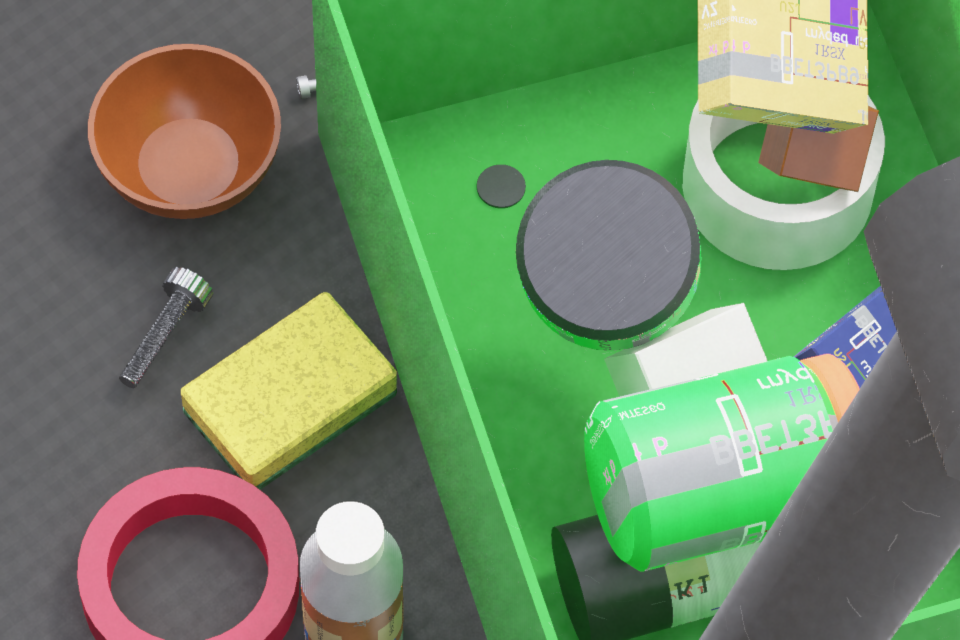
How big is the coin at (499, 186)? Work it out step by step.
Actual size ≈ 2.4 cm
Edge pixels: (477, 186), (525, 186)
Apparent size = 525 - 477 = 48 px
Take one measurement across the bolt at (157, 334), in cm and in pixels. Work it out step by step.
Actual size ≈ 6.5 cm
Edge pixels: (124, 384), (197, 275)
Apparent size = √((197 - 124)² + (384 - 275)²) = 131 px
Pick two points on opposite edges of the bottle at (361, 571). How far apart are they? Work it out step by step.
Actual size ≈ 4.6 cm
Edge pixels: (300, 571), (402, 571)
Apparent size = 402 - 300 = 102 px
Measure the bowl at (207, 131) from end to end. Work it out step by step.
Actual size ≈ 9.5 cm
Edge pixels: (88, 131), (279, 131)
Apparent size = 279 - 88 = 191 px
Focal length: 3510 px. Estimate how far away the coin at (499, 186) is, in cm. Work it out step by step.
Distance = focal length · actual size / apparent size = 3510 · 2.4 / 48 = 175.5 cm
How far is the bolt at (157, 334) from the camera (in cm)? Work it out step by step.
Distance = focal length · actual size / apparent size = 3510 · 6.5 / 131 = 174.2 cm
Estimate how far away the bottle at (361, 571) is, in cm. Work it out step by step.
Distance = focal length · actual size / apparent size = 3510 · 4.6 / 102 = 158.3 cm
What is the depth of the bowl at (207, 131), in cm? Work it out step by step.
Distance = focal length · actual size / apparent size = 3510 · 9.5 / 191 = 174.6 cm
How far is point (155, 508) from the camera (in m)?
1.670
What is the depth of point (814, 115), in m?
1.651
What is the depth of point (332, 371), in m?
1.696
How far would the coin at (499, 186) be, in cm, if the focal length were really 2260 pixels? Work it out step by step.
Distance = focal length · actual size / apparent size = 2260 · 2.4 / 48 = 113.0 cm
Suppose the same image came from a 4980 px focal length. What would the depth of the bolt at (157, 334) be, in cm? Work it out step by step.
Distance = focal length · actual size / apparent size = 4980 · 6.5 / 131 = 247.1 cm
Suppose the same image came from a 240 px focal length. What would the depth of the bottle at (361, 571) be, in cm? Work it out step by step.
Distance = focal length · actual size / apparent size = 240 · 4.6 / 102 = 10.8 cm
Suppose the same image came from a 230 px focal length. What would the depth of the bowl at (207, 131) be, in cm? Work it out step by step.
Distance = focal length · actual size / apparent size = 230 · 9.5 / 191 = 11.4 cm
